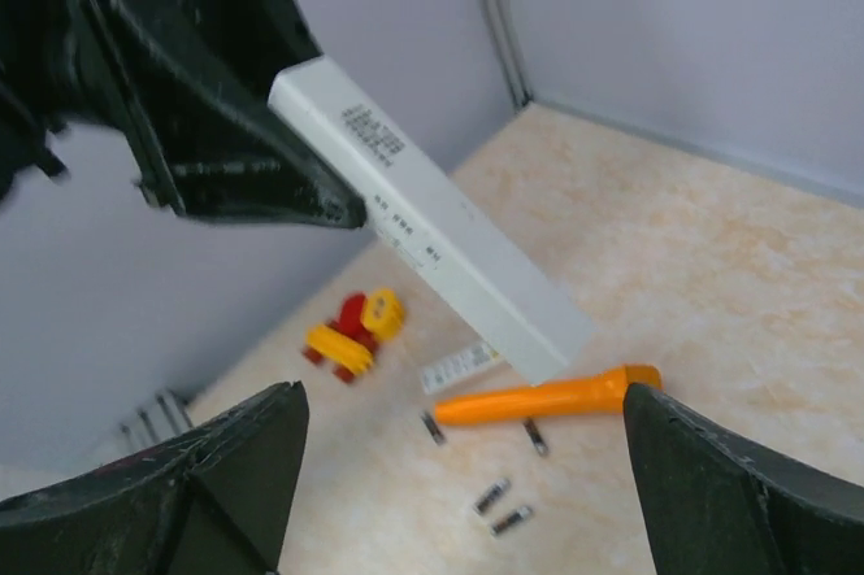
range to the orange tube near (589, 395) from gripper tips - 412 millimeters.
